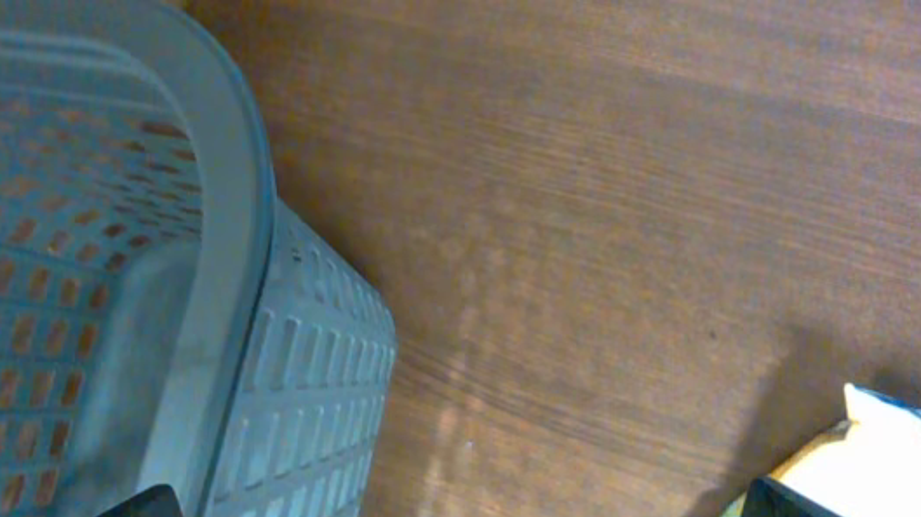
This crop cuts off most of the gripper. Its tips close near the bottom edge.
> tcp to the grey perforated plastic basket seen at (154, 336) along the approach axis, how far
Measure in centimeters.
Approx. 31.2 centimeters.
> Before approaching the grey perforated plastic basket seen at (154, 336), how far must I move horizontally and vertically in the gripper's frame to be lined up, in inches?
Aligning the claw with the grey perforated plastic basket seen at (154, 336) in the end effector's frame takes 9.6 inches to the left and 5.3 inches down.
